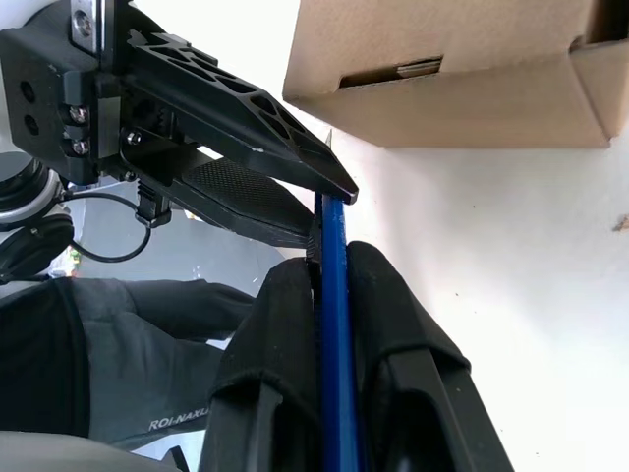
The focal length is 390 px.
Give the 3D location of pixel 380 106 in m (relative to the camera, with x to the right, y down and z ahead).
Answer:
(0.025, -0.042, 0.135)

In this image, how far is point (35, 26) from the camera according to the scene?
0.361 feet

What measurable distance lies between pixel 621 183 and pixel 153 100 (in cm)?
15.3

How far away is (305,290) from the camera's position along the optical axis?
73mm

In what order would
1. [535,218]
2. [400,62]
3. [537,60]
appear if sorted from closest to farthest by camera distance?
[537,60], [400,62], [535,218]

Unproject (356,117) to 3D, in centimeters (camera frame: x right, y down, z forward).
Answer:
(1.9, -4.3, 15.2)

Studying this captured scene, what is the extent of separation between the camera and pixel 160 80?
4.25 inches

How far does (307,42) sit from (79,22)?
0.243 ft

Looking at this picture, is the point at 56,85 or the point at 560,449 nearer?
the point at 56,85

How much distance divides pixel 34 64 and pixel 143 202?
0.209ft

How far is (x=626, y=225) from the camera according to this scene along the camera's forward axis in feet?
0.419

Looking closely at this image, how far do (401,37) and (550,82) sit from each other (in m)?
0.042

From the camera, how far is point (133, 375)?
26.03 inches

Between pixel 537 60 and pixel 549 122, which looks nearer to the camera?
pixel 537 60

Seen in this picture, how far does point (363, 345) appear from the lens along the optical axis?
64 millimetres

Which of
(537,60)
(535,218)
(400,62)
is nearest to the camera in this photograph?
(537,60)

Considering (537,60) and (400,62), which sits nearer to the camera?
(537,60)

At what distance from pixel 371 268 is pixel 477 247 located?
0.347 ft

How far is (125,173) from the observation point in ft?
0.425

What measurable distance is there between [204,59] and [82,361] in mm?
658

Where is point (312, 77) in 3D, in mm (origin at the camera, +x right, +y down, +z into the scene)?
(1, -54, 140)

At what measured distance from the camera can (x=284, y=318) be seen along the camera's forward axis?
6.6 cm

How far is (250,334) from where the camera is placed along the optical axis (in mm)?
64
